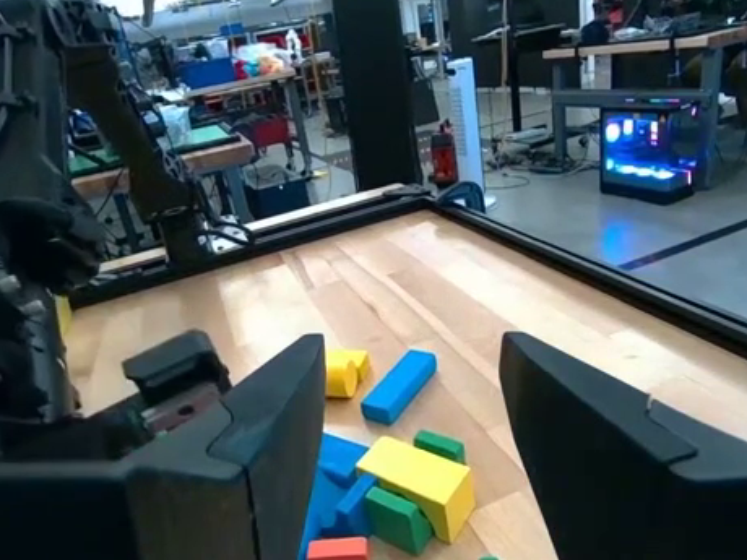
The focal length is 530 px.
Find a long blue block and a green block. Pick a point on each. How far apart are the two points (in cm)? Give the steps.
Long blue block: pixel (398, 388), depth ≈ 39.1 cm
Green block: pixel (401, 526), depth ≈ 27.6 cm
Gap in the image plane ≈ 4.8 cm
Depth gap = 39.1 - 27.6 = 11.5 cm
Distance = sqrt(gap in the image plane^2 + depth gap^2) = sqrt(4.8^2 + 11.5^2) = 12.5 cm
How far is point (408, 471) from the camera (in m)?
0.293
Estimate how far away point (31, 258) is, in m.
0.280
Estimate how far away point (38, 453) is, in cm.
18.7
